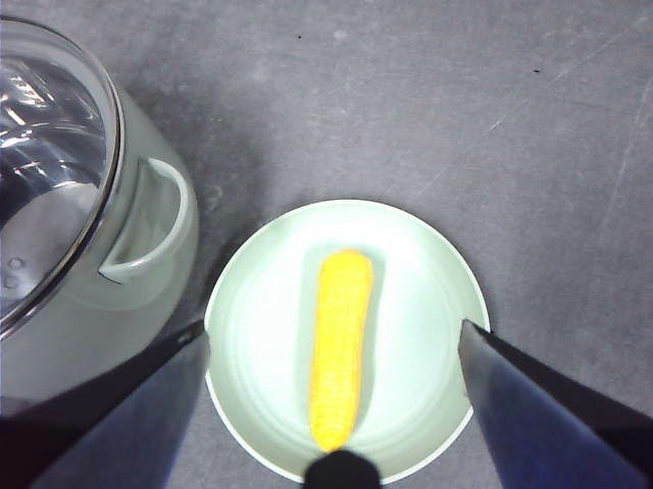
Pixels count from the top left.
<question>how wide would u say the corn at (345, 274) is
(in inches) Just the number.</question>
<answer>1.3</answer>
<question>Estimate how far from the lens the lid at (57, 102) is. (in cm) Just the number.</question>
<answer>33.3</answer>
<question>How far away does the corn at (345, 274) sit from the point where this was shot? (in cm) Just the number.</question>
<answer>32.0</answer>
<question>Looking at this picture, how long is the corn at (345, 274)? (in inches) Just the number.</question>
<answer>5.2</answer>
